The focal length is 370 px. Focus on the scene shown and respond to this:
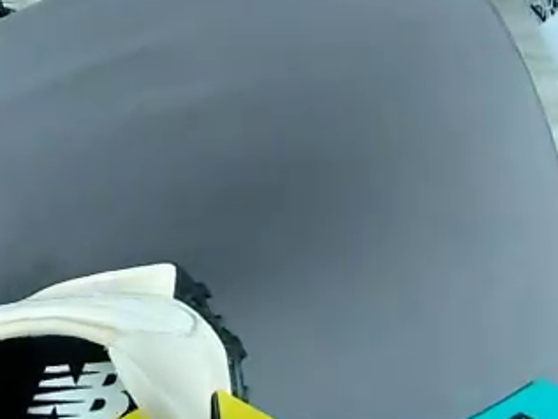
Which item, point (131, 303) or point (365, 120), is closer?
point (131, 303)

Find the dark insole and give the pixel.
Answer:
(16, 398)

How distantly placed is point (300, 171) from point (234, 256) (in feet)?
0.354

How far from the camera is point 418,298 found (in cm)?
38.3

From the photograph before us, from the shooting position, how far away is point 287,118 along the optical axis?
0.385 m

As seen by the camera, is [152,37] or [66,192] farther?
[152,37]

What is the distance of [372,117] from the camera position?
402 millimetres

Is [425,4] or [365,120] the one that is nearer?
[365,120]

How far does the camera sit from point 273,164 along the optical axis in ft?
1.234

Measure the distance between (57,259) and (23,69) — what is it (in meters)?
0.241

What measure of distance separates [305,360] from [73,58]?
1.383ft

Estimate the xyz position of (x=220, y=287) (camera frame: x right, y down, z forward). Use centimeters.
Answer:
(-5.6, 7.6, 35.2)

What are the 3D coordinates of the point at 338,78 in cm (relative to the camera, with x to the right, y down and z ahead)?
(7.2, -14.8, 40.2)

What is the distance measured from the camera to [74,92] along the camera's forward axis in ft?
1.163

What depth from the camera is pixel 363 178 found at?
39.0 centimetres

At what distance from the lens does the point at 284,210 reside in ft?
1.219

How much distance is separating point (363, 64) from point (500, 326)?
1.174ft

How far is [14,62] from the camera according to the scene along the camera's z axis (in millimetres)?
348
